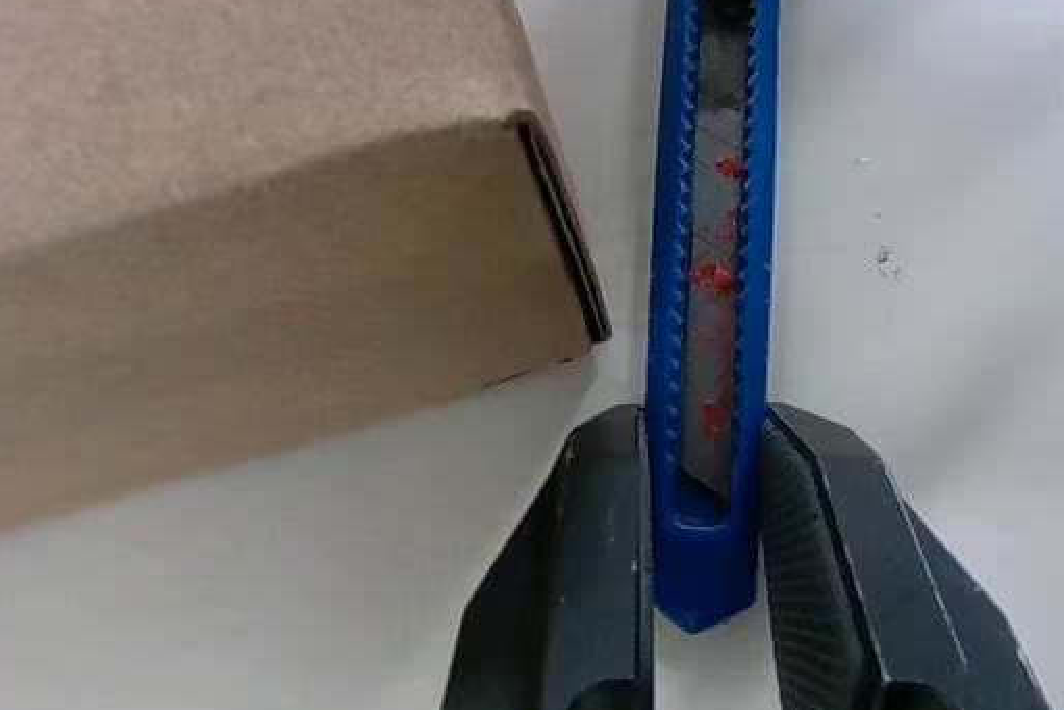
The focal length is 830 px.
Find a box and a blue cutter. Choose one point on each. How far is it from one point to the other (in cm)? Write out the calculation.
Box: at (280, 219), depth ~ 5.8 cm
Blue cutter: at (719, 73), depth ~ 11.1 cm
Offset across the image ~ 4.7 cm
Depth offset = 11.1 - 5.8 = 5.3 cm
Straight-line distance = sqrt(offset across the image**2 + depth offset**2) = sqrt(4.7**2 + 5.3**2) = 7.1 cm
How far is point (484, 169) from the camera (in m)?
0.060
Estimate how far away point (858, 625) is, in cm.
6.2
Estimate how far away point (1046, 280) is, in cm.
11.0
